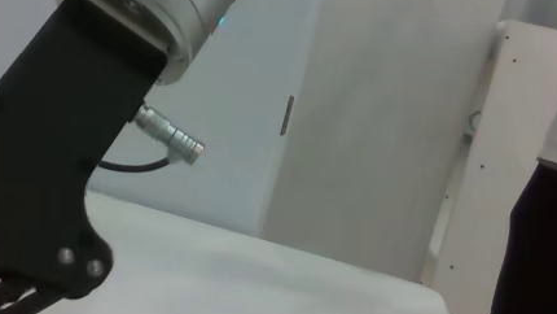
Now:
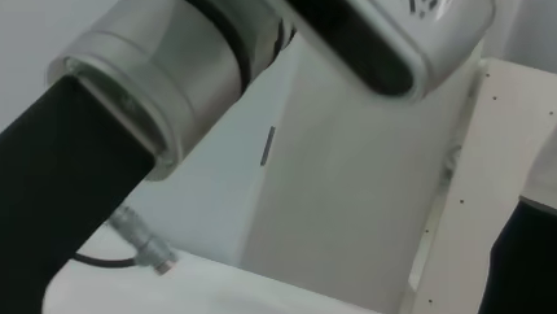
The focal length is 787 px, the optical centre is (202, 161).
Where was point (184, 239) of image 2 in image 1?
[205, 213]
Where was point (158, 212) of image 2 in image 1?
[176, 183]
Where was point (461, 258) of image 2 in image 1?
[482, 223]
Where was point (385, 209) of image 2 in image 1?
[404, 176]
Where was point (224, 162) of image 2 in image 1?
[241, 132]
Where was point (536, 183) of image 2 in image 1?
[555, 144]
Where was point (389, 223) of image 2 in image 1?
[408, 190]
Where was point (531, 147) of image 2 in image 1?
[552, 109]
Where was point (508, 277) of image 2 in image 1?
[529, 239]
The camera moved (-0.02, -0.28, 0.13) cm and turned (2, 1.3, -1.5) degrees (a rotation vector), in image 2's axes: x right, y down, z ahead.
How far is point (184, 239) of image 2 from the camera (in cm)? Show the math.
Match in image 1: (205, 213)
Lens distortion: small
Without the rotation = (205, 213) rotated by (-2, -1.3, 1.5) degrees = (185, 241)
Disparity in y = 241 - 239 = 2 px, too small to triangulate
Estimated depth ≈ 87.3 cm
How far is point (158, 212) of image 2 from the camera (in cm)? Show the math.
Match in image 1: (176, 183)
Lens distortion: small
Without the rotation = (176, 183) rotated by (-2, -1.3, 1.5) degrees = (157, 210)
Disparity in y = 210 - 212 = -2 px, too small to triangulate
Estimated depth ≈ 87.1 cm
